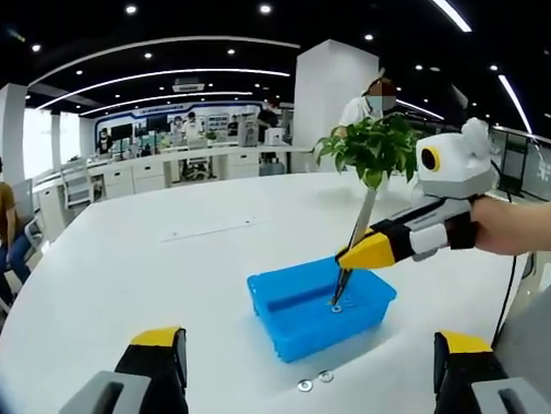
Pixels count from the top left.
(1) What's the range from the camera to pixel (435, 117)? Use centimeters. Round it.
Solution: 400 centimeters.
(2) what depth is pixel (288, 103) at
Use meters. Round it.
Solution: 5.22 meters.
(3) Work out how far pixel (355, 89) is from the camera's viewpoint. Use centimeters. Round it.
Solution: 273 centimeters.
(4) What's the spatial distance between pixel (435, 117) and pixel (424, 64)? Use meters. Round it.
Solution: 1.74 meters.
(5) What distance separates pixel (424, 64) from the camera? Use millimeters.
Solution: 2738 millimeters.
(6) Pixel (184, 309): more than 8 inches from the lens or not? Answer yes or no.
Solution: Yes.
